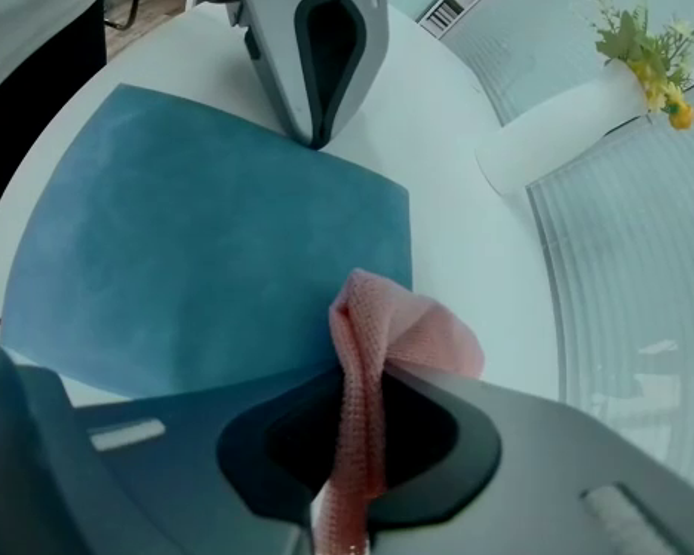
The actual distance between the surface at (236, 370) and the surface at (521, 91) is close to 83 cm.
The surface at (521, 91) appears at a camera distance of 39 cm.
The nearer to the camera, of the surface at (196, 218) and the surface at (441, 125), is the surface at (196, 218).
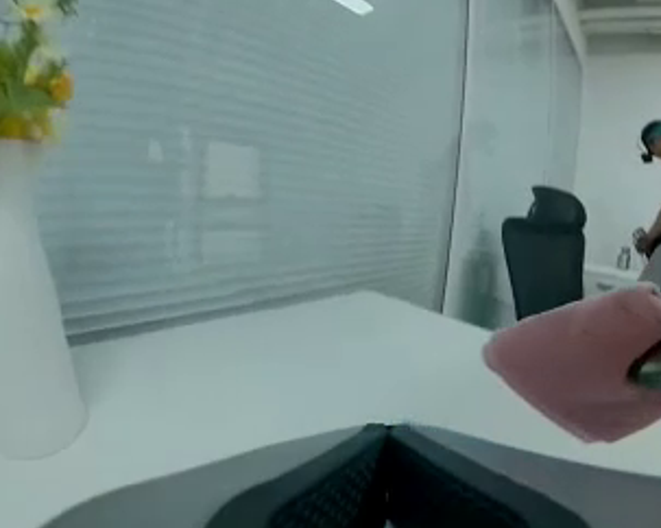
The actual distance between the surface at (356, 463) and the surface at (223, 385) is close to 32 cm.
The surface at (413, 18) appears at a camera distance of 70 cm.
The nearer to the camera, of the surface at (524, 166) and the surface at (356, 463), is the surface at (356, 463).
